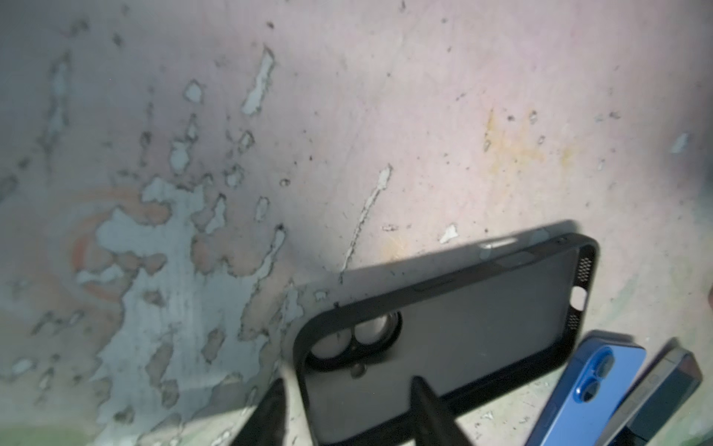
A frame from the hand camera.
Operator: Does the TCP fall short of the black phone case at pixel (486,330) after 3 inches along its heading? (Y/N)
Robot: N
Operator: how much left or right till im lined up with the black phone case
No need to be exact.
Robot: right 3 inches
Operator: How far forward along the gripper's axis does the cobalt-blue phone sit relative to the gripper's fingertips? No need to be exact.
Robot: 2 inches
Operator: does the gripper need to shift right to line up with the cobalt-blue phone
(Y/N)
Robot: Y
